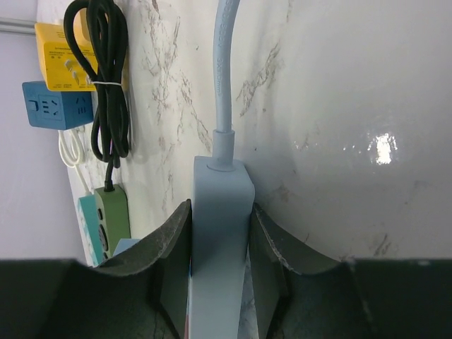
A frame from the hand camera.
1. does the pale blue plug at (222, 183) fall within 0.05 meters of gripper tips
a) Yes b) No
a
